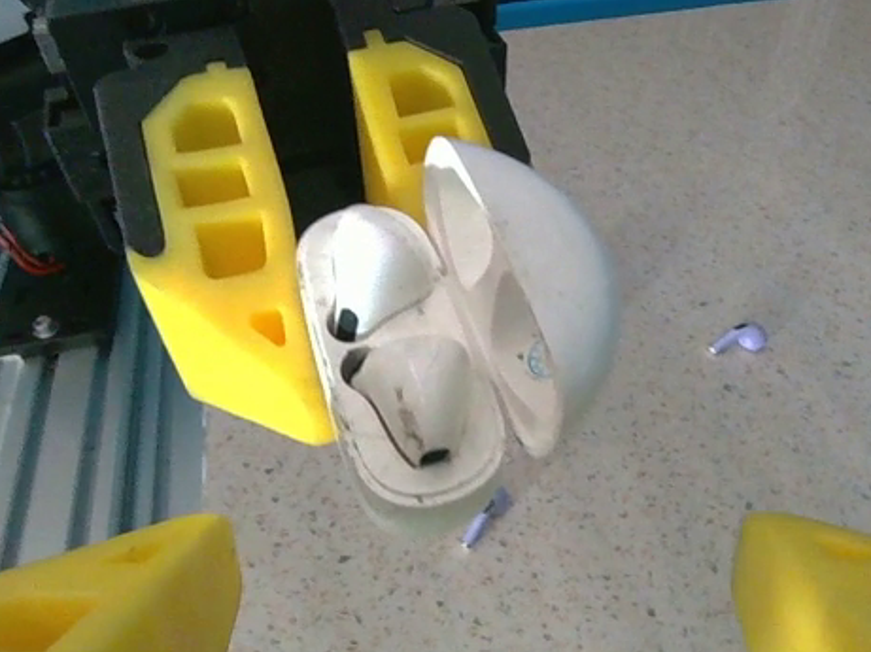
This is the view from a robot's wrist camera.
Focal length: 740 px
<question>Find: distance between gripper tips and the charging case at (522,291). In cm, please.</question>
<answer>3.3 centimetres</answer>
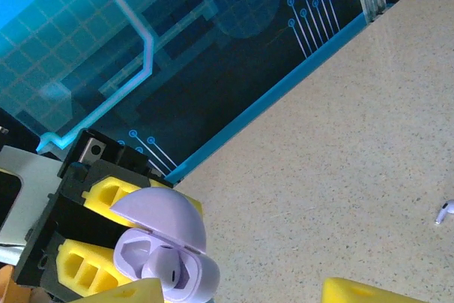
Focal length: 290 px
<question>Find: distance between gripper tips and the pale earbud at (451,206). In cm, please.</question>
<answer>33.5 centimetres</answer>
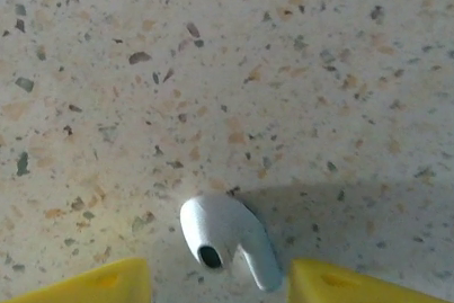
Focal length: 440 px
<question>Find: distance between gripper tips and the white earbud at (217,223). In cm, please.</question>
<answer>1.1 centimetres</answer>
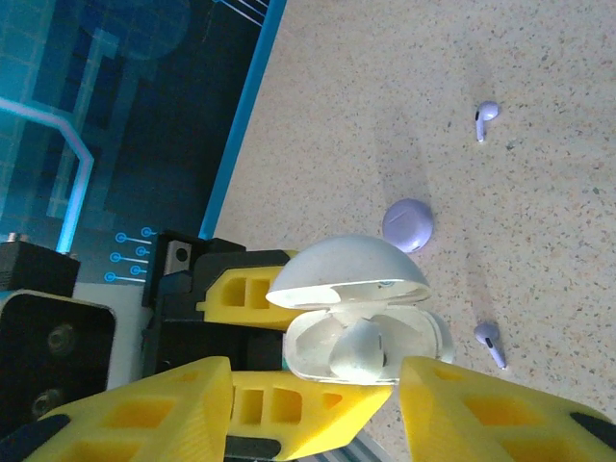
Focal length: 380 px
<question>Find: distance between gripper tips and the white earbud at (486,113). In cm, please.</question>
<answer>29.5 centimetres</answer>
